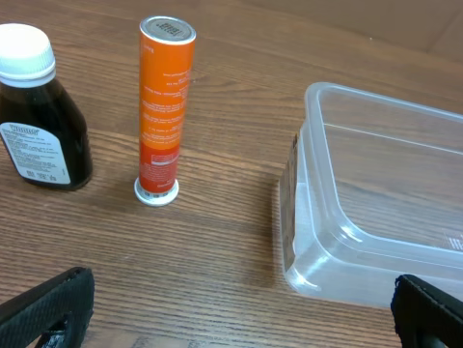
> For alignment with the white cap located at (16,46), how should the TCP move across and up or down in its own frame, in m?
left by 0.113 metres, then up by 0.061 metres
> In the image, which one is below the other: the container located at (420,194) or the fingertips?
the fingertips
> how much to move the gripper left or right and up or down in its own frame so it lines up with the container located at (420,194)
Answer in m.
right by 0.187 metres, then down by 0.091 metres
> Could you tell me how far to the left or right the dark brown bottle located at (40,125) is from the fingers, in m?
left by 0.118 metres
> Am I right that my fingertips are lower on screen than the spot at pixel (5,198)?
yes
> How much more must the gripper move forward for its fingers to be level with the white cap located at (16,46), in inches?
3.8 inches
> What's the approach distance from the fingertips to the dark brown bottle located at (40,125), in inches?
4.2 inches
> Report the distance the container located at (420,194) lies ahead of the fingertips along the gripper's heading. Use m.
0.216 metres
